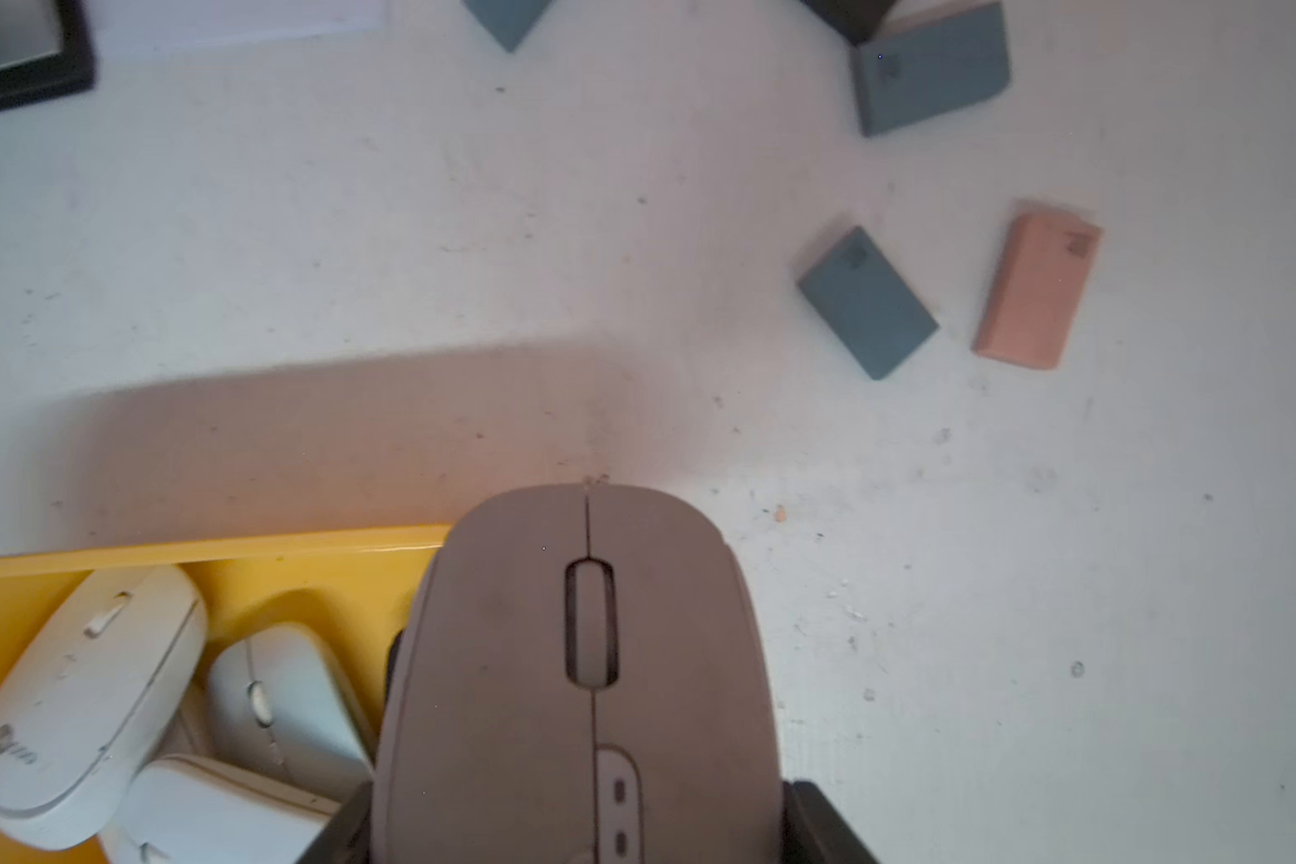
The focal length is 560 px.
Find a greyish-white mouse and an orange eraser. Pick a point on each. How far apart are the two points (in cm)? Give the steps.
Greyish-white mouse: pixel (580, 783), depth: about 7.5 cm
Orange eraser: pixel (1050, 251), depth: about 19.8 cm
Gap in the image plane: about 20.0 cm
Depth gap = 19.8 - 7.5 = 12.3 cm
Distance = sqrt(gap in the image plane^2 + depth gap^2) = sqrt(20.0^2 + 12.3^2) = 23.5 cm
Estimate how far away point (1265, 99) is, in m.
0.195
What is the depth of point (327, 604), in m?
0.231
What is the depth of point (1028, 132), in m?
0.199
